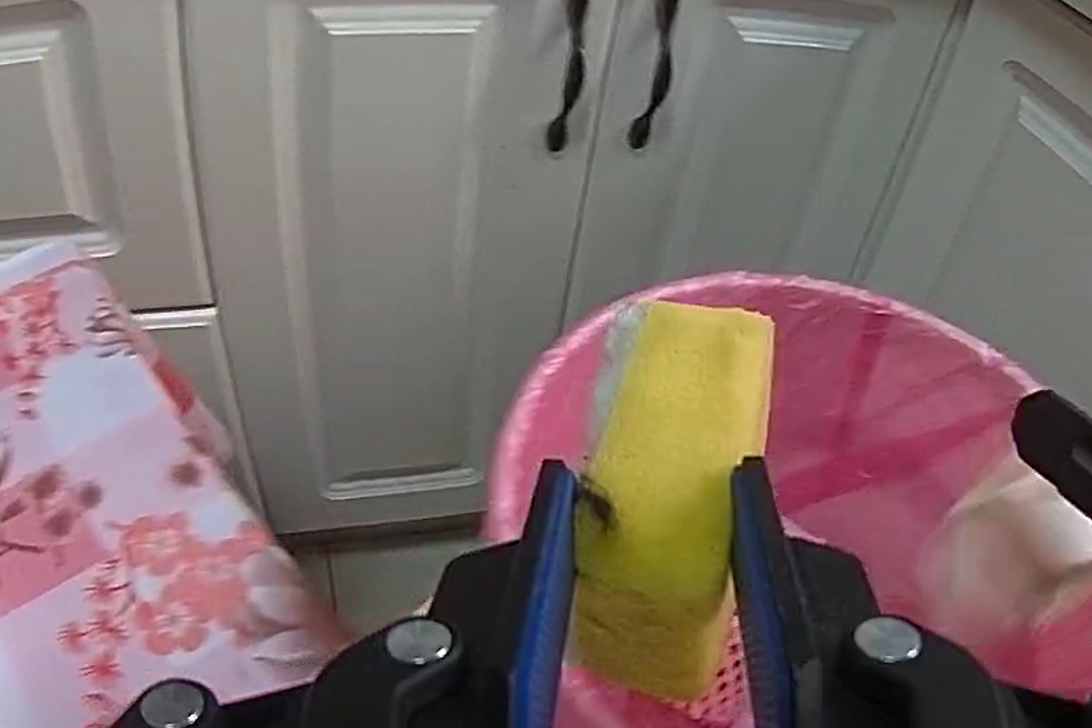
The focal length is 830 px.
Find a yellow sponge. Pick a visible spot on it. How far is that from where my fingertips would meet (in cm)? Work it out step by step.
Where the fingertips would meet: pixel (651, 499), depth: about 13.1 cm
Yellow sponge: pixel (692, 404), depth: about 13.7 cm
Ahead = object depth - fingertip depth = 13.7 - 13.1 = 0.6 cm
Right of the fingertips: about 0.7 cm
Down from the fingertips: about -1.5 cm
Straight-line distance = sqrt(ahead^2 + right^2 + down^2) = sqrt(0.6^2 + 0.7^2 + (-1.5)^2) = 1.8 cm
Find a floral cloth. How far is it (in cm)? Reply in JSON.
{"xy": [60, 464], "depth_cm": 26.8}
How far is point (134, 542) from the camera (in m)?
0.254
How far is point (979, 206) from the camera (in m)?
0.652
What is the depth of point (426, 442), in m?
0.772
